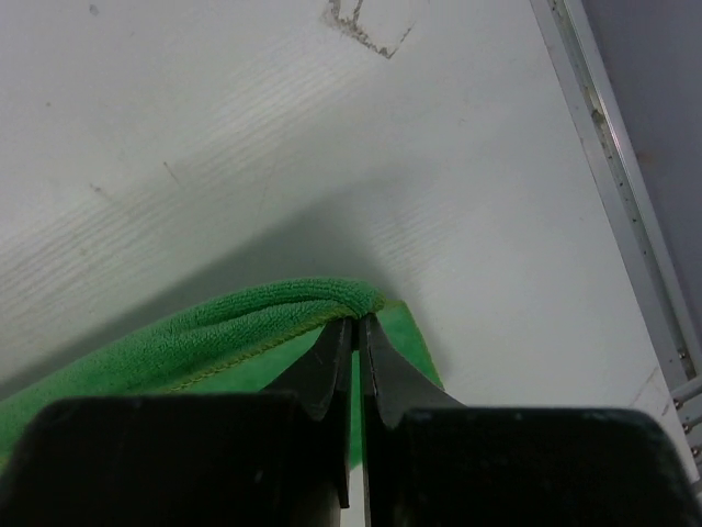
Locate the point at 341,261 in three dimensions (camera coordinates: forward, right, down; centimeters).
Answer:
(27.1, -1.1, -0.5)

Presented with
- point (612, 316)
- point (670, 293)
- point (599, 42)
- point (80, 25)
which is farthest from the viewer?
point (670, 293)

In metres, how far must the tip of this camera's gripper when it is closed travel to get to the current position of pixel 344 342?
0.04

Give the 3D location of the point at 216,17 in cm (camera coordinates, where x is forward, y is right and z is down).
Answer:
(22.4, -7.5, -13.3)

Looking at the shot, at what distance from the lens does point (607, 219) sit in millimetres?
283

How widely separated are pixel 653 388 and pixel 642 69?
0.758 feet

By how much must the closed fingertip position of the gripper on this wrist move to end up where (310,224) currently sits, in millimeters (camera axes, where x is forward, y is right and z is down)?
(113, -28, -46)

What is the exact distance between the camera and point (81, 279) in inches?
10.08

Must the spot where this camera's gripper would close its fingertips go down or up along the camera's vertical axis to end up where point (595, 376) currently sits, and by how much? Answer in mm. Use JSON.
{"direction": "down", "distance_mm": 61}

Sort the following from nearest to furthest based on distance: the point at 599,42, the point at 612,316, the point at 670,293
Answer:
the point at 599,42 < the point at 612,316 < the point at 670,293

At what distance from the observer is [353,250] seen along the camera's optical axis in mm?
270

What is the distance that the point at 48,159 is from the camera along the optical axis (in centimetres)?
23.5

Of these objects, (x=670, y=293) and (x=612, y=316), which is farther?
(x=670, y=293)

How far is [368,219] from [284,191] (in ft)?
0.17

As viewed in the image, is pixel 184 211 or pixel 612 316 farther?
pixel 612 316

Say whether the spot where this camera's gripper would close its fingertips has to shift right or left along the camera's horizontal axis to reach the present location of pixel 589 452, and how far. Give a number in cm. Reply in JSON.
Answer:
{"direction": "right", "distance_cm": 1.8}

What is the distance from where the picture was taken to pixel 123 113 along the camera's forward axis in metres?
0.23

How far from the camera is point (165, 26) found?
0.731 ft

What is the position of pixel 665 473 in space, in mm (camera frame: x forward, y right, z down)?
(31, 22, 15)

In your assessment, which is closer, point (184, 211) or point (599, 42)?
point (184, 211)

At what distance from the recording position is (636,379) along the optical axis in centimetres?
32.5

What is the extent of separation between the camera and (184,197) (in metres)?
0.25

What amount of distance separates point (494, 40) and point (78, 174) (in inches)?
9.69

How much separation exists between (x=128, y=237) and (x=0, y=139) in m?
0.08

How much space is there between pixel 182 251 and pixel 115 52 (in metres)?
0.11

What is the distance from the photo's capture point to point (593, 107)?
28.4 centimetres

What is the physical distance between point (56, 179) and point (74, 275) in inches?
2.21
